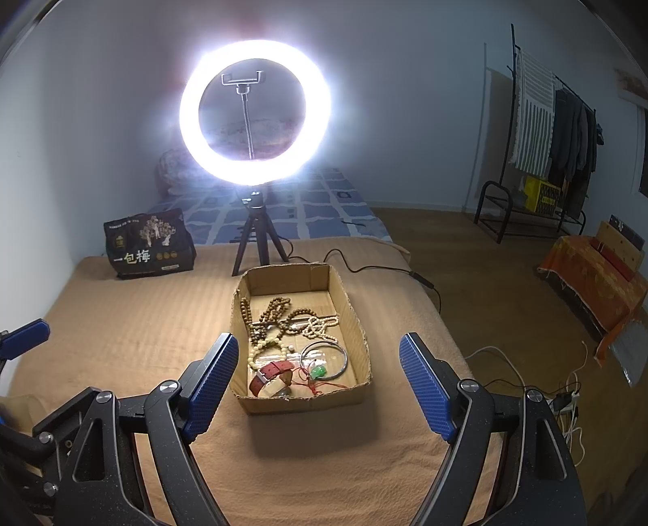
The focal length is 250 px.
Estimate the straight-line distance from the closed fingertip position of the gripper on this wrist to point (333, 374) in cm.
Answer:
22.8

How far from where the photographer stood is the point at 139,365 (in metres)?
0.311

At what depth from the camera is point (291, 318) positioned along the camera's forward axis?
41.5 cm

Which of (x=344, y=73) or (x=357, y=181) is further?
(x=357, y=181)

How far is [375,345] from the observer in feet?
1.240

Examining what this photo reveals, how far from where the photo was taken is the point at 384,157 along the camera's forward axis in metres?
1.584

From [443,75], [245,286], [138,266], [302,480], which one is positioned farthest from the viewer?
[443,75]

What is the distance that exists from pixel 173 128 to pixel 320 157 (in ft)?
3.185

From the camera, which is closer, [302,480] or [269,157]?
[302,480]

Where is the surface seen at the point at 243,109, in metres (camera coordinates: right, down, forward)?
(-0.121, -0.258, 0.328)

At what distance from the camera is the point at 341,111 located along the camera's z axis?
1.387 m

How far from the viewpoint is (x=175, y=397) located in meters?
0.068

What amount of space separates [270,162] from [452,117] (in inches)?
68.66

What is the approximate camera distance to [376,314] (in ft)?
1.428

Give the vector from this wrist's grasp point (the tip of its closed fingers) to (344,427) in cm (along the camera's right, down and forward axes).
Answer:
(3.1, 16.3, 13.8)

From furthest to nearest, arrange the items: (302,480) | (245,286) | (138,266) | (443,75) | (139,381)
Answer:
1. (443,75)
2. (138,266)
3. (245,286)
4. (139,381)
5. (302,480)

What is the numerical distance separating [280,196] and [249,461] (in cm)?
95.0

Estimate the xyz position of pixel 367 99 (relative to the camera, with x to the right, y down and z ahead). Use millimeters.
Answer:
(319, -1114, 1341)

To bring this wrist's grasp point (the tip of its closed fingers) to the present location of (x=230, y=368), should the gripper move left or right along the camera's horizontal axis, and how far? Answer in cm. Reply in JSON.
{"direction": "left", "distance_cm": 4.1}

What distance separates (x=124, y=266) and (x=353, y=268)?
0.561 m

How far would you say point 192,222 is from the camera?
78.0 cm

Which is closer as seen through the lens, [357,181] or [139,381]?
[139,381]

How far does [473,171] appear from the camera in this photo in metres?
1.635

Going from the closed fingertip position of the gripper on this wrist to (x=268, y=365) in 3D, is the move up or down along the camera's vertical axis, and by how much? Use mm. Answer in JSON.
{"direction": "down", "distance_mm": 78}

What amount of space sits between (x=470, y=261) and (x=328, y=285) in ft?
3.647

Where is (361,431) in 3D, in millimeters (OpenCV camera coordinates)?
(53, 204, 262)

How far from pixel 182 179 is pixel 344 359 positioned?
1.119 m
